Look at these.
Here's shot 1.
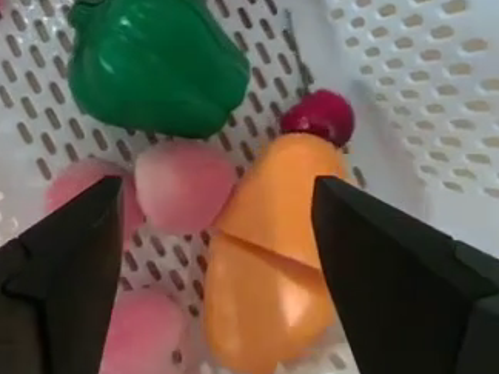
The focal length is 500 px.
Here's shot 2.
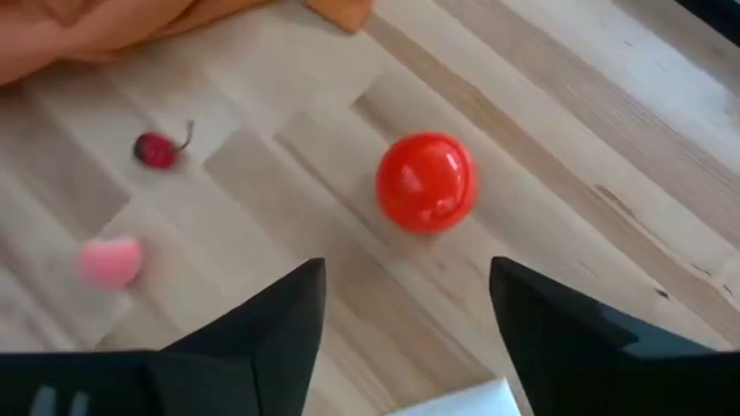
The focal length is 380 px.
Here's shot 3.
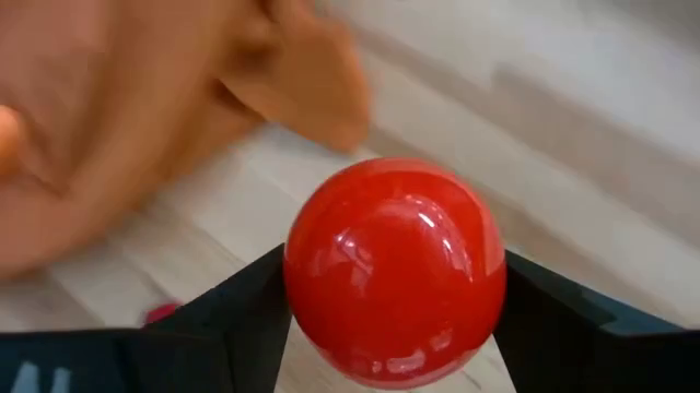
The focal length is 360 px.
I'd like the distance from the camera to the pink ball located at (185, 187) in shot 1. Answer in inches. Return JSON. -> {"result_in": 6.0}
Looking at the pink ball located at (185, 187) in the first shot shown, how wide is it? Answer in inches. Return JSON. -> {"result_in": 1.2}
